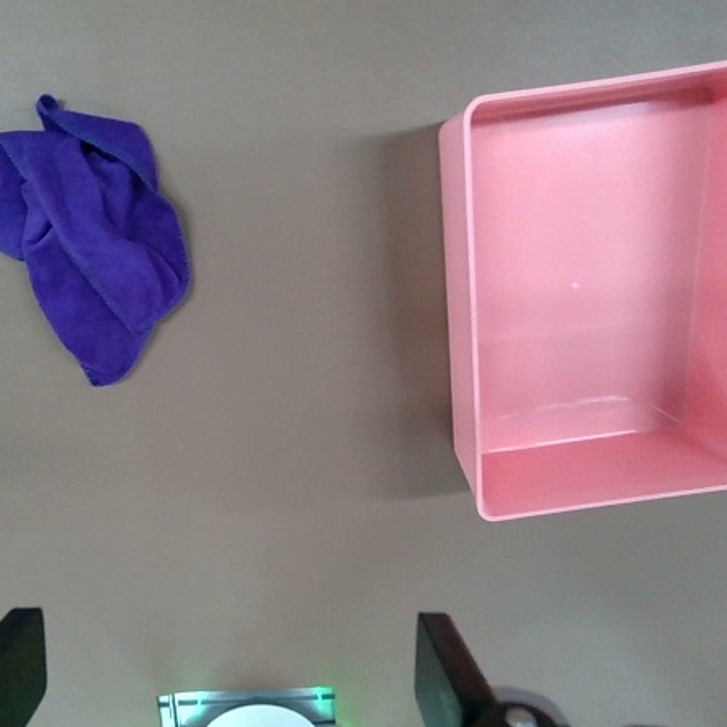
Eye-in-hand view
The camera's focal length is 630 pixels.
Taken left-right from the claw, the cloth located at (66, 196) is located 15.2 cm to the left.
The vertical component of the cloth's offset from the gripper axis, in the wrist image, is 17.5 cm up.
Projected onto the approach axis, the distance from the fingertips to the cloth comes to 35.4 cm.
